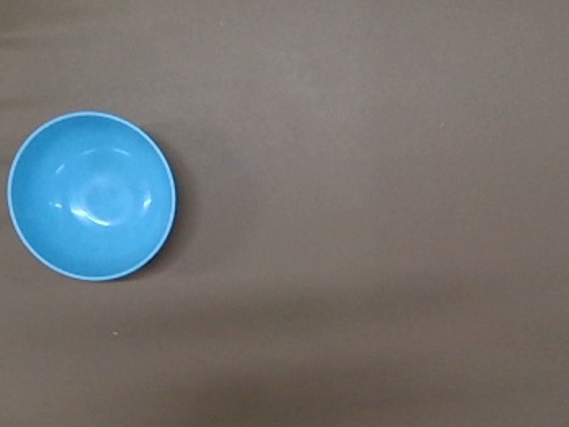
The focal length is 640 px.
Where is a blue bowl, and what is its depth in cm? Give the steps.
Location: (90, 182)
Edge pixels: (31, 135), (151, 256)
Apparent size = sqrt((151 - 31)^2 + (256 - 135)^2) = 170 px
Real size: about 13.5 cm
Distance = focal length * real size / apparent size = 640 * 13.5 / 170 = 50.8 cm
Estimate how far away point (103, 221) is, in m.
0.550
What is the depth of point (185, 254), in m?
0.564
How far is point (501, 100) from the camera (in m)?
0.547
